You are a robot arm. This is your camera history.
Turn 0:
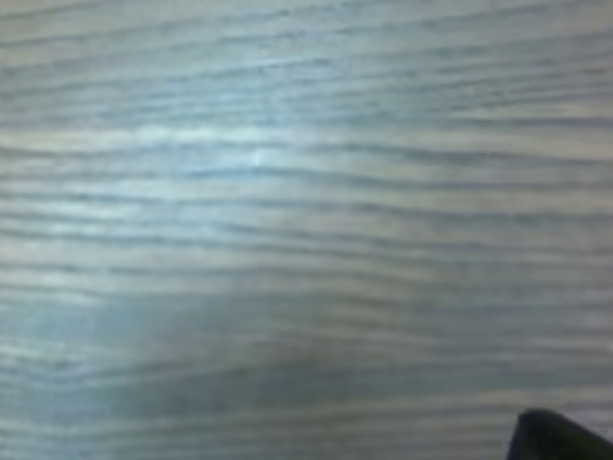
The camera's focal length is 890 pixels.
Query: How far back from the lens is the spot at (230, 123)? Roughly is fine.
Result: That's 277 mm.
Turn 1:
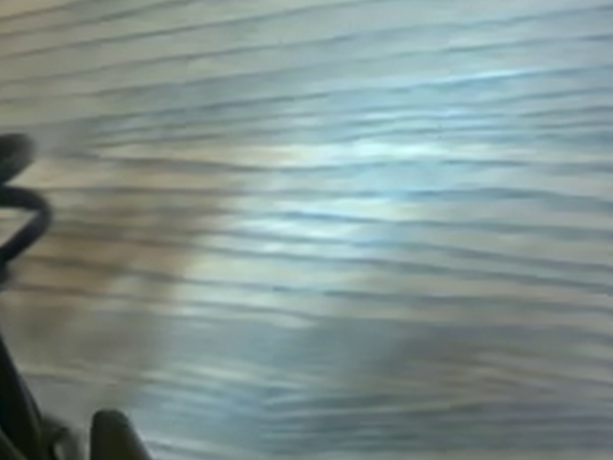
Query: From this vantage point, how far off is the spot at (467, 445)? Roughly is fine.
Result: The spot at (467, 445) sits about 271 mm away.
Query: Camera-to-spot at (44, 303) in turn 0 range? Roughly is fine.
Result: About 272 mm from the camera.
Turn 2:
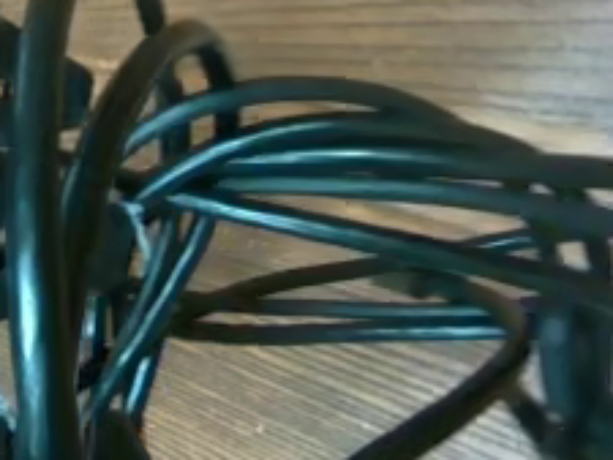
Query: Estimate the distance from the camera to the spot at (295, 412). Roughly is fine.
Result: That's 351 mm.
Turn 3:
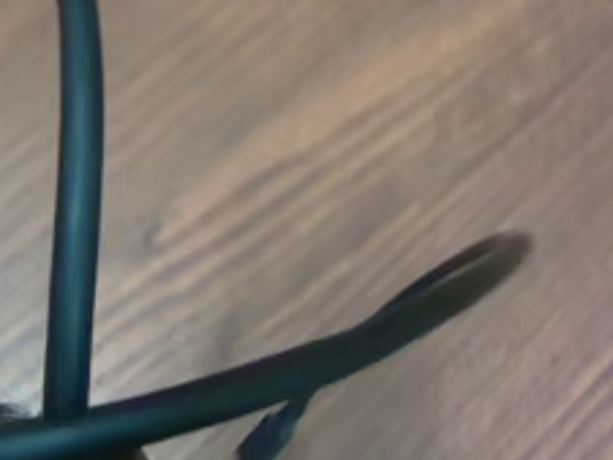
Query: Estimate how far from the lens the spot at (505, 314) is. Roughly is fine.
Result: Roughly 412 mm from the viewpoint.
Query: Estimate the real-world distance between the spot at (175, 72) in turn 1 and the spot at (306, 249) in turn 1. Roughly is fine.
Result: Approximately 69 mm.
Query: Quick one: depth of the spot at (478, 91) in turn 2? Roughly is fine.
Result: Roughly 327 mm from the viewpoint.
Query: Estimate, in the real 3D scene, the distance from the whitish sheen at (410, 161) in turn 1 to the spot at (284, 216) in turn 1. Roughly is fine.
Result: Straight line: 40 mm.
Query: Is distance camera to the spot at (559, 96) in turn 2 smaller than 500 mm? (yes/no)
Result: yes
